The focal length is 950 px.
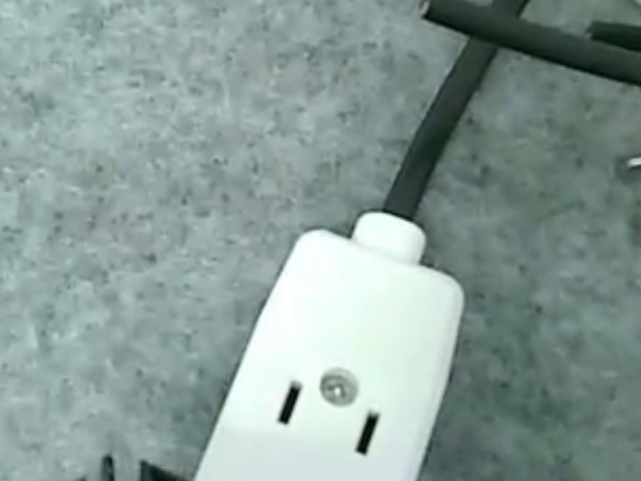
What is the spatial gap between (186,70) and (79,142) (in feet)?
0.078

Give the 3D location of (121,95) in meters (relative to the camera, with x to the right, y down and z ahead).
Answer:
(-0.036, -0.026, 0.173)

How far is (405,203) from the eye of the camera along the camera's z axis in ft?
0.534

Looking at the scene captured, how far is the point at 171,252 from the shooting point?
165 millimetres

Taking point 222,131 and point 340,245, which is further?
point 222,131

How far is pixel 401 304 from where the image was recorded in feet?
0.481

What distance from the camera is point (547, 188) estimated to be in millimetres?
174

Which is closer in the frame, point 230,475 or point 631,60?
point 230,475

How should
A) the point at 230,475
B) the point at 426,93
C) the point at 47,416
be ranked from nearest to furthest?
the point at 230,475
the point at 47,416
the point at 426,93

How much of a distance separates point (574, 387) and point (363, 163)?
53 millimetres

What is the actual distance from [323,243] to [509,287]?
38 millimetres

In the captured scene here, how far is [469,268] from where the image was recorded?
169 millimetres

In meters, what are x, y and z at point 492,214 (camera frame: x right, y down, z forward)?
(0.030, -0.004, 0.172)

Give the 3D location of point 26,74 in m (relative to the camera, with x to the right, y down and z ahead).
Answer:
(-0.054, -0.030, 0.172)

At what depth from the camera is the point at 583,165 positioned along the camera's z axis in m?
0.176

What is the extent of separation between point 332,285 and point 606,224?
0.055 metres

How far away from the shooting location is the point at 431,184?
6.79 inches

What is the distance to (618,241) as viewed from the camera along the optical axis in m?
0.172

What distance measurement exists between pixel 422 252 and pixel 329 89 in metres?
0.034

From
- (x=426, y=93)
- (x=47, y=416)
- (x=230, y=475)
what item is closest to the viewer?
(x=230, y=475)

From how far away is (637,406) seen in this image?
6.46 inches

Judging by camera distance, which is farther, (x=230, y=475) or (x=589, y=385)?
(x=589, y=385)
